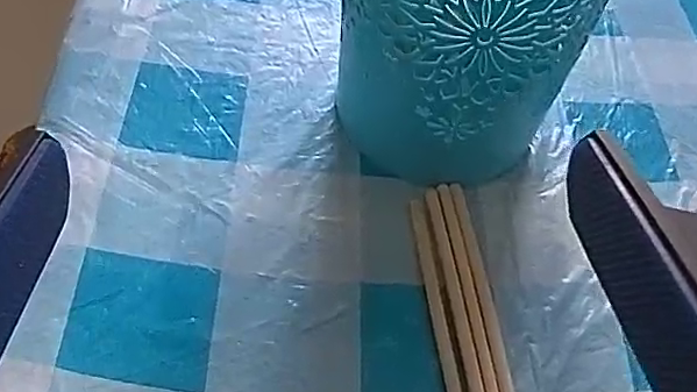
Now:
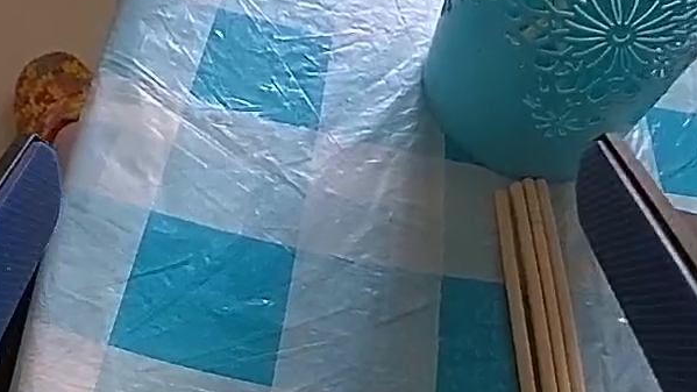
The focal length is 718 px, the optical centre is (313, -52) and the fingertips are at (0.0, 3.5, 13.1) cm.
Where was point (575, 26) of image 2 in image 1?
[439, 35]
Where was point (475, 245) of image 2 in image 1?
[392, 253]
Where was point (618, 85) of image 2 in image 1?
[498, 85]
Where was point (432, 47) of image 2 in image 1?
[339, 73]
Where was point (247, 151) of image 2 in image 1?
[172, 188]
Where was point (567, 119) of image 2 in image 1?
[460, 123]
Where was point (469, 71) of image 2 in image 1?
[366, 91]
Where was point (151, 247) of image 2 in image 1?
[89, 281]
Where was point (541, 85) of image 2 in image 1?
[426, 94]
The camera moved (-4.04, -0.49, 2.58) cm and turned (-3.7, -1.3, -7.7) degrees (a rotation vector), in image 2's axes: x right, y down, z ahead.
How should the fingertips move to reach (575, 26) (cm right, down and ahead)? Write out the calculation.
Match in image 1: (439, 35)
Lens distortion: too large to triangulate
Estimated depth: about 23.0 cm
Right of the camera: about 8.8 cm
Down from the camera: about 2.6 cm
Offset = (right, down, depth) - fingertips = (8.8, 2.6, 23.0) - (0.0, 3.5, 13.1) = (8.8, -0.9, 9.9) cm
Between the fingers? no
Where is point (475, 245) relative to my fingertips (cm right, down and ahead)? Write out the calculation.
Match in image 1: (392, 253)
Lens distortion: too large to triangulate
Estimated depth: about 26.2 cm
Right of the camera: about 6.4 cm
Down from the camera: about 11.8 cm
Offset = (right, down, depth) - fingertips = (6.4, 11.8, 26.2) - (0.0, 3.5, 13.1) = (6.4, 8.3, 13.1) cm
Between the fingers? no
